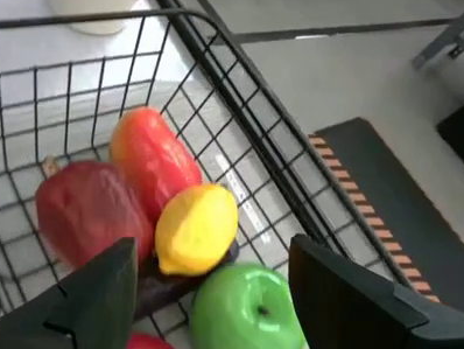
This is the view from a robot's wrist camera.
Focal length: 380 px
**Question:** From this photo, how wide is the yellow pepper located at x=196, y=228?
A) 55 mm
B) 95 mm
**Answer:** A

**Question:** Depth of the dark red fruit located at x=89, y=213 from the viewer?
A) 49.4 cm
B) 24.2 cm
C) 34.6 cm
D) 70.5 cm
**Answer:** B

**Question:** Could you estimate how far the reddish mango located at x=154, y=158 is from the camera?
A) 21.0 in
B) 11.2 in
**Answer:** B

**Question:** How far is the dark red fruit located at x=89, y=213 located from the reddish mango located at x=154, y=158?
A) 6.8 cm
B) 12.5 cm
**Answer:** A

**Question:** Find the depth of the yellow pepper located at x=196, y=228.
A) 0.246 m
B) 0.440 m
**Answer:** A

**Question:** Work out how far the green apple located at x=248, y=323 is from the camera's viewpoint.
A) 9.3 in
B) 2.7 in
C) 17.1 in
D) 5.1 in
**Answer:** A

